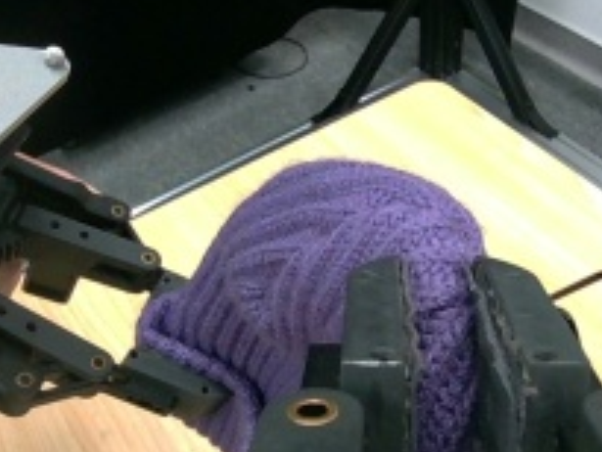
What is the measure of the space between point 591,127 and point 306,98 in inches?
27.86

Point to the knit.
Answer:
[306, 239]

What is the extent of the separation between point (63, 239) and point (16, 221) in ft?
0.053

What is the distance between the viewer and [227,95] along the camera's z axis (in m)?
1.735

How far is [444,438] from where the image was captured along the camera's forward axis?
9.1cm

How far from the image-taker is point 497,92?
1.569m

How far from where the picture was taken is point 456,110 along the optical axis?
1.896 ft

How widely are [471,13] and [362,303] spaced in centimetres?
145.6

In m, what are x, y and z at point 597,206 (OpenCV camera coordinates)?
(0.232, -0.016, 0.475)

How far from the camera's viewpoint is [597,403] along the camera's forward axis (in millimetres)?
67

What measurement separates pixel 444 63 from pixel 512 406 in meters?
1.595

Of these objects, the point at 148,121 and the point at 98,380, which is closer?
the point at 98,380

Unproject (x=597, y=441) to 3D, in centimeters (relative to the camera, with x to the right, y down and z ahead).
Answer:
(3.1, 2.3, 6.2)

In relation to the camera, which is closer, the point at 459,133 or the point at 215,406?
the point at 215,406

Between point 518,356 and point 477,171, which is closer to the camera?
point 518,356

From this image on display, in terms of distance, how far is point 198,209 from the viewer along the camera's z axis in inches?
21.06

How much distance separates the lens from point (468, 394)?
92 mm

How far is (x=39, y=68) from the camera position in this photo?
0.204 meters
